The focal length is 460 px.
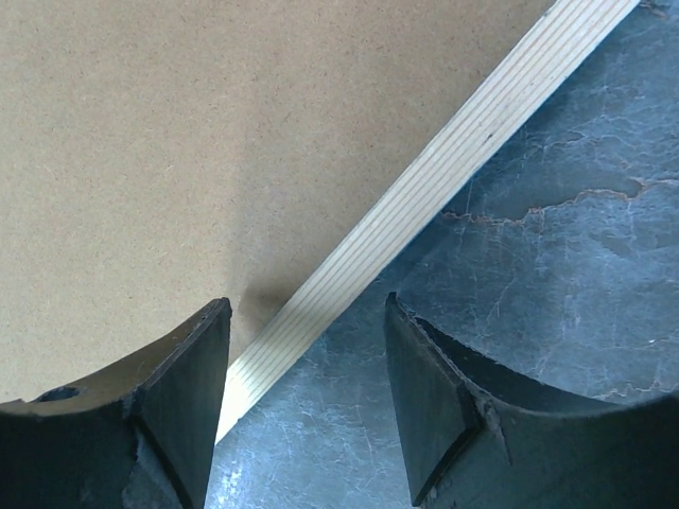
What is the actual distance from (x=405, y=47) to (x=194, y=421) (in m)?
0.120

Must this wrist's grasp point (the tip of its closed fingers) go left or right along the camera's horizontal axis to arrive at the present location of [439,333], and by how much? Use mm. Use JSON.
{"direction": "right", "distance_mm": 35}

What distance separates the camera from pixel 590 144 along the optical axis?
134mm

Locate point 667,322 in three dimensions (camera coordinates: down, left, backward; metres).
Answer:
(0.019, -0.093, -0.135)

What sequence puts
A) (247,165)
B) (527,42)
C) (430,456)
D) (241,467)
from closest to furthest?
(430,456) < (527,42) < (247,165) < (241,467)

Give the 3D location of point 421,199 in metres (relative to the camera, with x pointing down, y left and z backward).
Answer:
(-0.016, -0.024, -0.136)

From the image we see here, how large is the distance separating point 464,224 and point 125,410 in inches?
4.41

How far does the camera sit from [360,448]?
0.164 metres

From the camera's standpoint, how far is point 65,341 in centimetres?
18.1

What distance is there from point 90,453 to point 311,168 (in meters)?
0.110

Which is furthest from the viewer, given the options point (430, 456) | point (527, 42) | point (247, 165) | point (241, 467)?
point (241, 467)

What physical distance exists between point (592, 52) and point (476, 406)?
0.366 ft

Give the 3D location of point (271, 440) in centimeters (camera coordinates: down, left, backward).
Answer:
(7.1, 2.6, -17.3)

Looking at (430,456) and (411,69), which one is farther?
(411,69)

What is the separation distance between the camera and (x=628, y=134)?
0.131m

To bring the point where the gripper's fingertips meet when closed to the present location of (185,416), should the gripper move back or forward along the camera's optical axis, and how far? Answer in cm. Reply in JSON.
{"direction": "back", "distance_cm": 5.7}

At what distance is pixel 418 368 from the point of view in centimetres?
10.4

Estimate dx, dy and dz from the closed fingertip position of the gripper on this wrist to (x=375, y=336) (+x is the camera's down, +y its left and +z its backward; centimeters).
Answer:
(1.1, -2.3, -0.8)

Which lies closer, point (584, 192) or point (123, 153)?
point (584, 192)

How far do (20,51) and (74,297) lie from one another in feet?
0.317

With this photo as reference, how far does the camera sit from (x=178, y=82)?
0.153 meters

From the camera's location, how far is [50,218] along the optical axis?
173mm

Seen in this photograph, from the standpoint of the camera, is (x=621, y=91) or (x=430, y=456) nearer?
(x=430, y=456)

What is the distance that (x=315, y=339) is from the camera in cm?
16.3

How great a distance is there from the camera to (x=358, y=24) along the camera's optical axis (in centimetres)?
14.2

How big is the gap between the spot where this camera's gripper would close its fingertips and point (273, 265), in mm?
19

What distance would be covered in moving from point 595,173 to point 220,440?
160 mm
